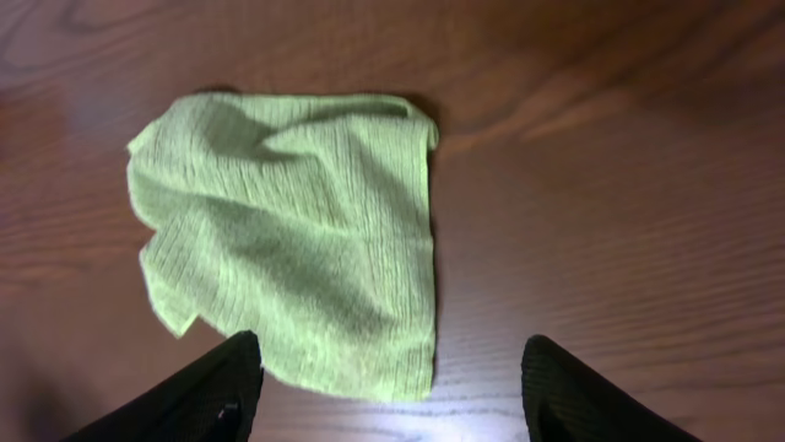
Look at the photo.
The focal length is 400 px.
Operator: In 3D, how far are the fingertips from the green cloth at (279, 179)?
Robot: The fingertips are 8.0in from the green cloth.
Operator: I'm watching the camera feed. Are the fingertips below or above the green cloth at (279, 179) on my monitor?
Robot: The fingertips appear below the green cloth at (279, 179) in the picture.
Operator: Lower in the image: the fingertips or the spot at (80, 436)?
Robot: The spot at (80, 436) is lower in the image.
